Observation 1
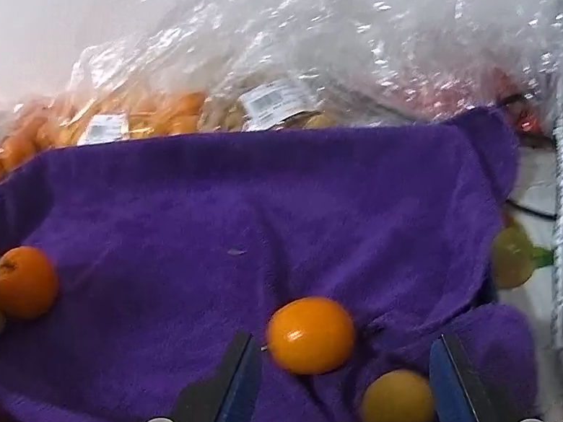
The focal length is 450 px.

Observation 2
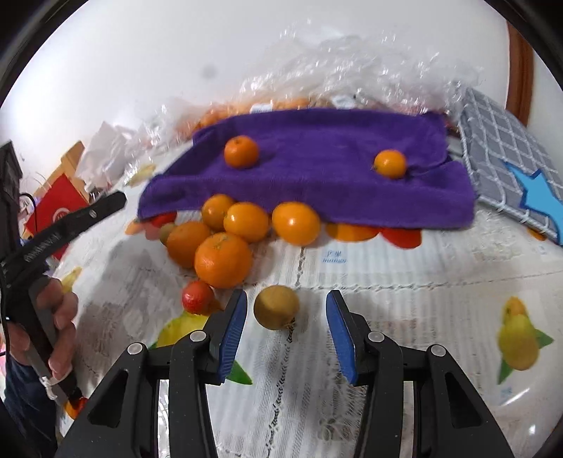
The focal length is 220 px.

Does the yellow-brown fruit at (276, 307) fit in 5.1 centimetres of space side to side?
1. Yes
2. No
1. Yes
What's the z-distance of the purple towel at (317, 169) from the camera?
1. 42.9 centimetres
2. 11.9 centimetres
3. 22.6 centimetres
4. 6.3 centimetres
3. 22.6 centimetres
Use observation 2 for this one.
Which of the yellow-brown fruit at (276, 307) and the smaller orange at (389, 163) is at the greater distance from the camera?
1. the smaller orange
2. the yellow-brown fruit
1. the smaller orange
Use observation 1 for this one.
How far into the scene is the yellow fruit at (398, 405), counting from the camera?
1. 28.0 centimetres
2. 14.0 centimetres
2. 14.0 centimetres
